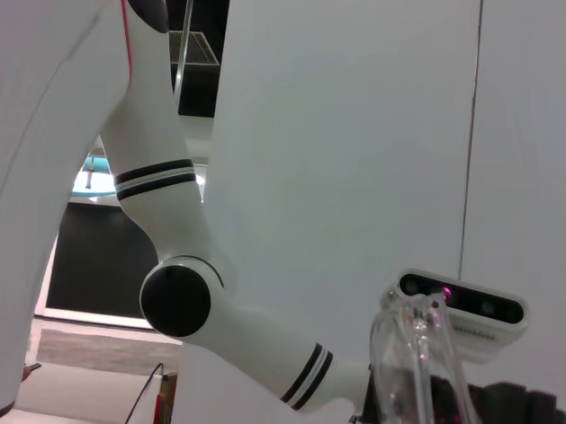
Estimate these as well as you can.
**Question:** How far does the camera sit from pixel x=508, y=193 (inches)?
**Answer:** The depth is 28in.

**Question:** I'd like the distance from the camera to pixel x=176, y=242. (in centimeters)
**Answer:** 48cm from the camera.

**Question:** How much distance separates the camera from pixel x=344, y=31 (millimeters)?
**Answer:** Roughly 803mm.

